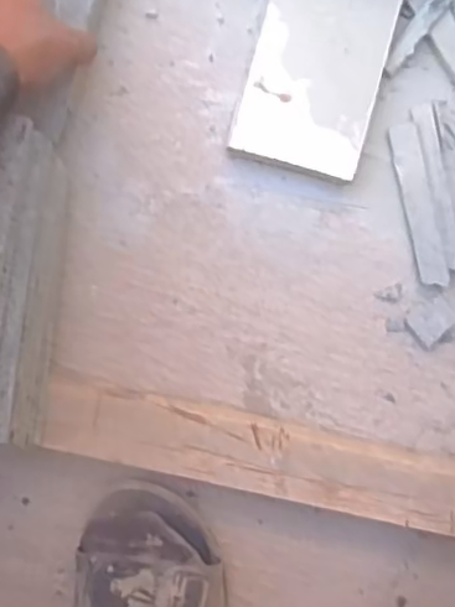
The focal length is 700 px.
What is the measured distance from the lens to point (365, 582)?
55.2cm

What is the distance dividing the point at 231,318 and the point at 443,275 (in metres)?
0.170

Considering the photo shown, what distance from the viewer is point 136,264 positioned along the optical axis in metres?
0.542

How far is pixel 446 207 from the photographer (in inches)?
21.99

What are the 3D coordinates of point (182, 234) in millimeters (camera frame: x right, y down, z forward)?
(-35, -54, 552)

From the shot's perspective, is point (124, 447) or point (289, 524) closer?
point (124, 447)

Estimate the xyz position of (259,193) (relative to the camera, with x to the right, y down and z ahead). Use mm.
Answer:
(25, -86, 553)

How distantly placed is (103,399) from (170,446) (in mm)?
58

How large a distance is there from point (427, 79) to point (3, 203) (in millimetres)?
351

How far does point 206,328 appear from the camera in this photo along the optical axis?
1.792 ft

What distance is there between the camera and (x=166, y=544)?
1.636 ft

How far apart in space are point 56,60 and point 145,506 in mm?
311

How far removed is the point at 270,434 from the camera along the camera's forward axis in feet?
1.679

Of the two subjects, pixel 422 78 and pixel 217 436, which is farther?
pixel 422 78

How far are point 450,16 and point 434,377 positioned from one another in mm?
288

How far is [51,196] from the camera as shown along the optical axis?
48.4 centimetres

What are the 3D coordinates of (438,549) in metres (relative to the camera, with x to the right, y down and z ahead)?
(0.167, 0.195, 0.556)

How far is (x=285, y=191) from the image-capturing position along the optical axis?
1.824 feet

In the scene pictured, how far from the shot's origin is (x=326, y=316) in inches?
21.96

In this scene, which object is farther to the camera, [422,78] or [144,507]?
[422,78]

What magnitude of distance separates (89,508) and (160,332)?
140 mm
